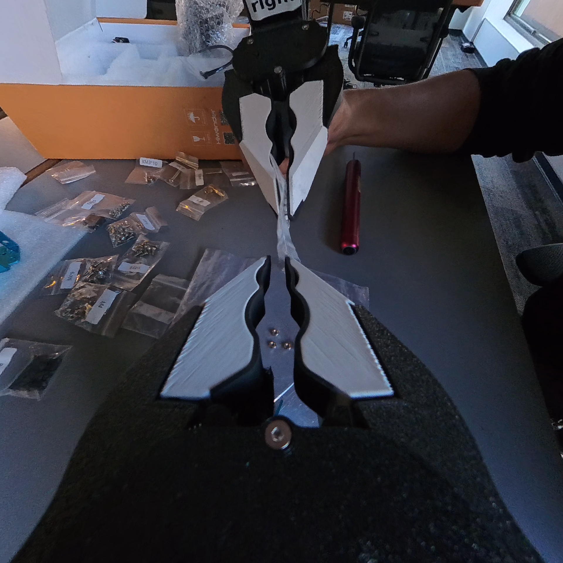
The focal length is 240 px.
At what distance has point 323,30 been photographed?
175 millimetres

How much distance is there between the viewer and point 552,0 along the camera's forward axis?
2267 mm

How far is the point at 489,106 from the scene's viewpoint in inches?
11.70

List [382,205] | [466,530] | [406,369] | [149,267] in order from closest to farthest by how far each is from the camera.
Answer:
[466,530] → [406,369] → [149,267] → [382,205]

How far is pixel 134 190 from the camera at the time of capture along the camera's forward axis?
0.302 meters

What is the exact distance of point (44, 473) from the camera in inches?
5.83

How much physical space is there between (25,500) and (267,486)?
0.661ft

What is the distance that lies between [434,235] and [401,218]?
4.2 centimetres

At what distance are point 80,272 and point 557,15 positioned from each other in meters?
4.143

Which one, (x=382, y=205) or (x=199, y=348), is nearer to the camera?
(x=199, y=348)

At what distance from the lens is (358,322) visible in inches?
3.39

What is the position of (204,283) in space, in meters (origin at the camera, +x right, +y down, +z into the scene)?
(-0.074, 0.002, 0.229)

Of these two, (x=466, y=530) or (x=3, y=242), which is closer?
(x=466, y=530)

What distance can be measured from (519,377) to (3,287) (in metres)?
0.455

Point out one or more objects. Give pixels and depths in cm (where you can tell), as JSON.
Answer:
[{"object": "orange box", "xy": [106, 122], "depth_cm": 29.6}, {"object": "small twisted clear plastic bag", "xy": [282, 240]}, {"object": "dark table", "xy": [426, 304], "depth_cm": 22.8}]

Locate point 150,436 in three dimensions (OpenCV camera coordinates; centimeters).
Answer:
(-3.0, 3.6, 5.5)

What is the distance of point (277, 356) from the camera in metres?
0.194

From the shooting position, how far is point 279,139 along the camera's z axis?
0.671 ft
